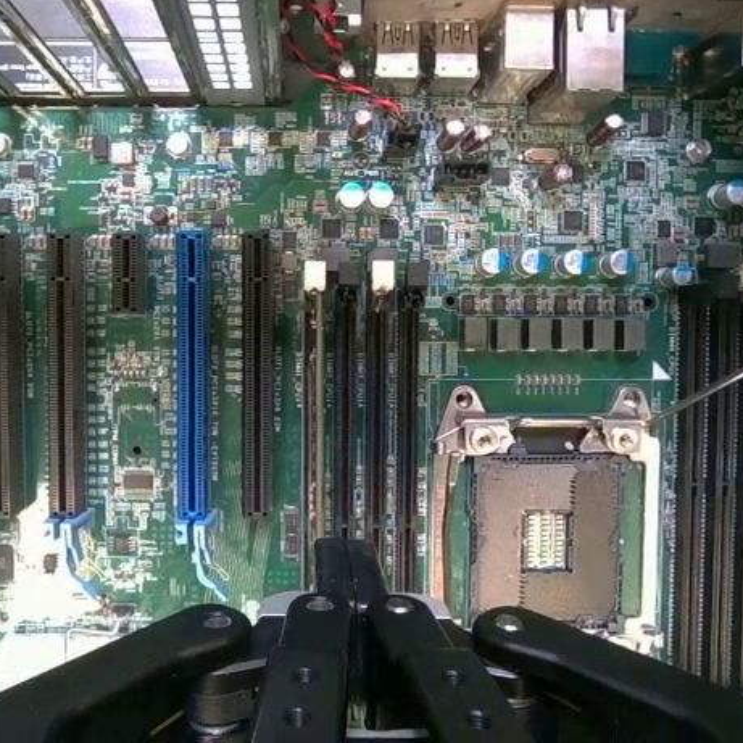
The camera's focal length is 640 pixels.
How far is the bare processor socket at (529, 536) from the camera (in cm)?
21.6
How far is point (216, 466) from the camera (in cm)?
20.9
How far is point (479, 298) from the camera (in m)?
0.208
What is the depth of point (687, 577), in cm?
21.1
